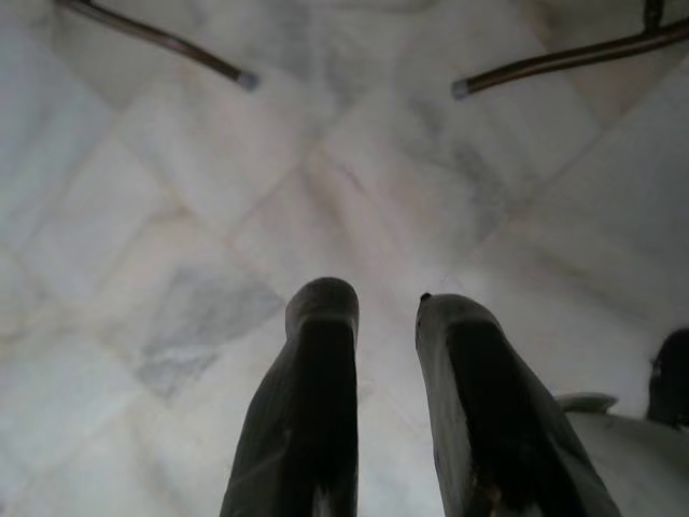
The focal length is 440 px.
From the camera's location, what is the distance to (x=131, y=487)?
27.67 inches

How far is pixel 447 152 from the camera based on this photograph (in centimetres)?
64.9

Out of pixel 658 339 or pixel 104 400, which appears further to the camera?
pixel 104 400

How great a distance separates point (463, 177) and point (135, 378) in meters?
0.59

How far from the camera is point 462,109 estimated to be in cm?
64.9

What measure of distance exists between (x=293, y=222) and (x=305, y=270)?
0.07 meters

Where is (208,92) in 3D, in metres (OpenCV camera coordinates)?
(-0.220, -0.262, 0.703)

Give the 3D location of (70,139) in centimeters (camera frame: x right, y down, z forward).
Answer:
(-49.0, -21.0, 78.6)

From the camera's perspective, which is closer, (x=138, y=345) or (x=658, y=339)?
(x=658, y=339)

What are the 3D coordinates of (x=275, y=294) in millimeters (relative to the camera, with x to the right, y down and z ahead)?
(-109, 56, 674)

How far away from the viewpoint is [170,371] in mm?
694

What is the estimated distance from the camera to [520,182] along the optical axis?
63.5cm

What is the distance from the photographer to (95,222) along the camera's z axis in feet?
2.40

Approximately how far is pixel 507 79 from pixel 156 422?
0.73 metres

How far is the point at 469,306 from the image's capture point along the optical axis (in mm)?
83

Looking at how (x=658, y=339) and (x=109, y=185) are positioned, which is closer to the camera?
(x=658, y=339)

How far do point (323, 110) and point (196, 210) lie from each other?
24.9 centimetres

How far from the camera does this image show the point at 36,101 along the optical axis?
2.676 ft

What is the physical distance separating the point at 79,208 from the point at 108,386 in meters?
0.30

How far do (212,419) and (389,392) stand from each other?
276 millimetres

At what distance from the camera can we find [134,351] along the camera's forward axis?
703 mm
